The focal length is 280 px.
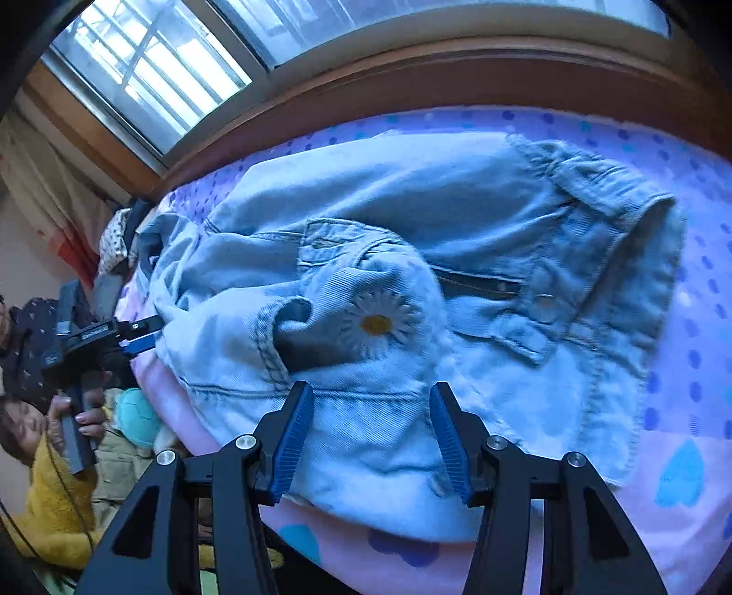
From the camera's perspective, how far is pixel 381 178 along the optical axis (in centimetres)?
16.5

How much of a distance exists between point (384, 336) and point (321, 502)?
0.269ft

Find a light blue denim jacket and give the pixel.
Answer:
(412,238)

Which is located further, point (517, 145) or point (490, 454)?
point (517, 145)

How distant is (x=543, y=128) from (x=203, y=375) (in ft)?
1.075

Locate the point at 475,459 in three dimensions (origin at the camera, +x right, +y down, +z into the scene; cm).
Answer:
(3.1, 4.4, 7.0)

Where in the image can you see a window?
(151, 69)

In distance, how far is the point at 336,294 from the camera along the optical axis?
119 millimetres

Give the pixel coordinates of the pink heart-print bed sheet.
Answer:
(664,504)

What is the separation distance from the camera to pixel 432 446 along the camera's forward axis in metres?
0.110

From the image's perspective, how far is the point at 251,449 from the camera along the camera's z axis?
0.231ft

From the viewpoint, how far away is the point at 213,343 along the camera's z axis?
0.477 feet

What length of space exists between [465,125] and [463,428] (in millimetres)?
263

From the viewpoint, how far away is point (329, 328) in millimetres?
124

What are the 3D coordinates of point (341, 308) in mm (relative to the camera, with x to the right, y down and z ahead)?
(-12, 0, 120)

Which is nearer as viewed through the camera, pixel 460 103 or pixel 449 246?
pixel 449 246

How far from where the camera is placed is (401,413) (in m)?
0.114

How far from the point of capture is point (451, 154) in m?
0.149

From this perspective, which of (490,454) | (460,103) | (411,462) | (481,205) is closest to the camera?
(490,454)

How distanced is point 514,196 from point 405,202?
6.7 cm
